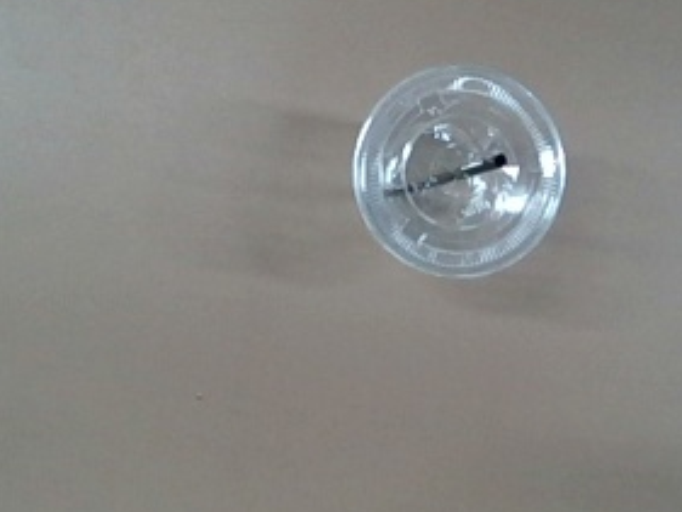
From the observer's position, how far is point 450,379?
57.9 centimetres

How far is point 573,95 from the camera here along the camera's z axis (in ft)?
1.867

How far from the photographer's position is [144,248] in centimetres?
57.8

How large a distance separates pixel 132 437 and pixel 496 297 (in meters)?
0.241

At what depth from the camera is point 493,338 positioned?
0.578 meters

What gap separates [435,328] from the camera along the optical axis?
57.8 centimetres

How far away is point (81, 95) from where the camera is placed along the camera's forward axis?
574 millimetres

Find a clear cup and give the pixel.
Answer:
(462, 168)

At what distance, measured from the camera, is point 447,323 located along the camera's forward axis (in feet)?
1.896

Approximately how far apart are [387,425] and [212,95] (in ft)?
0.752

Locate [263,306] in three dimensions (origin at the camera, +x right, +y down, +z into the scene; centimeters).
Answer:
(-4.7, 3.1, 57.9)

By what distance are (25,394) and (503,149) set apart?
33.7cm

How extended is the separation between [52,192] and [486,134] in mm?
284

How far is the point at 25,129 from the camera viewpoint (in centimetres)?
57.6

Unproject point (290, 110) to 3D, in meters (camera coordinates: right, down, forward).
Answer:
(-0.031, -0.089, 0.573)
